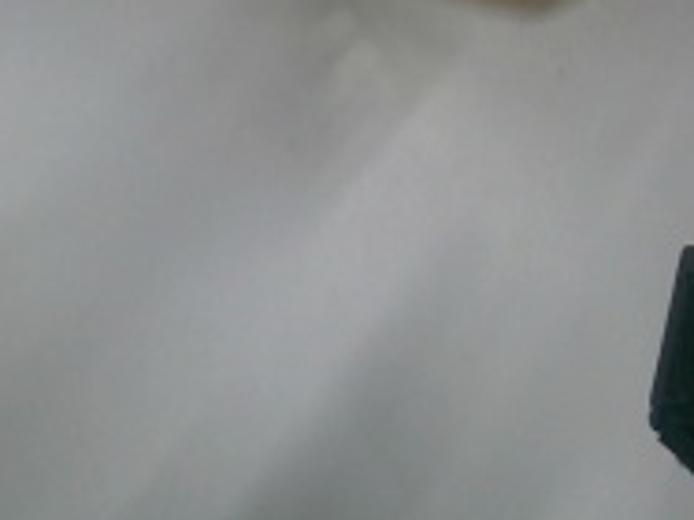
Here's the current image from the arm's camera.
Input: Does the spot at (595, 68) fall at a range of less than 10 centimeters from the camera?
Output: nope
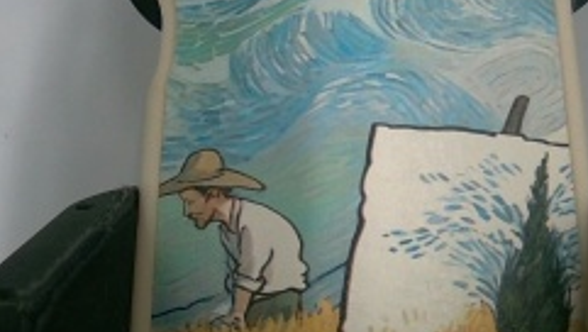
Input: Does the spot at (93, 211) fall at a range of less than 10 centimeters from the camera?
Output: yep
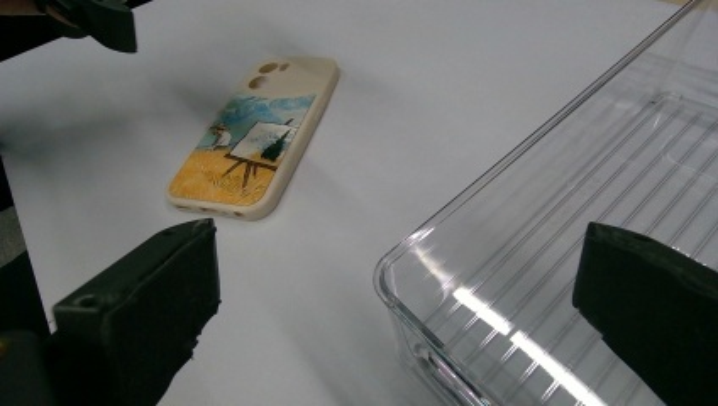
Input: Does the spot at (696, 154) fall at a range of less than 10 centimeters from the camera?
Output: nope
